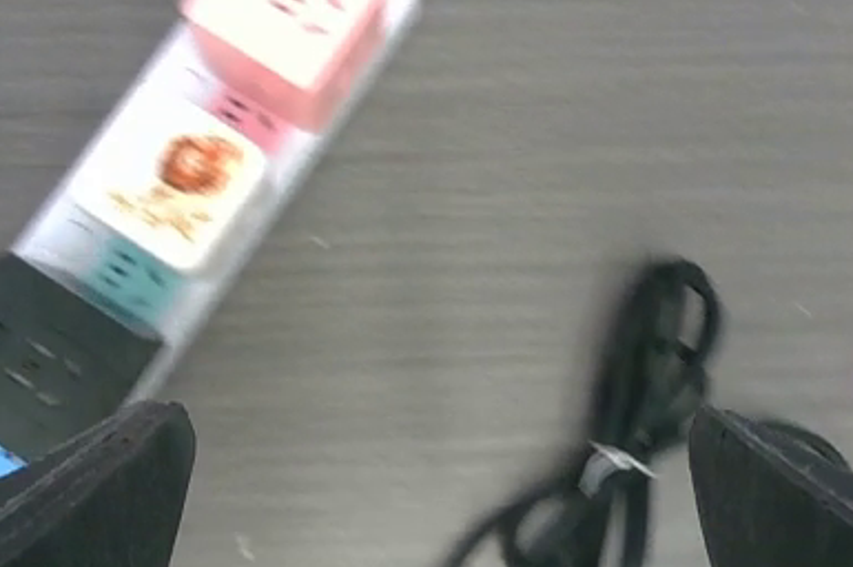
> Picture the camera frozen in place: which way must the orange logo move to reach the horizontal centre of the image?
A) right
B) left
A
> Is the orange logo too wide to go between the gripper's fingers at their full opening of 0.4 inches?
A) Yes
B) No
A
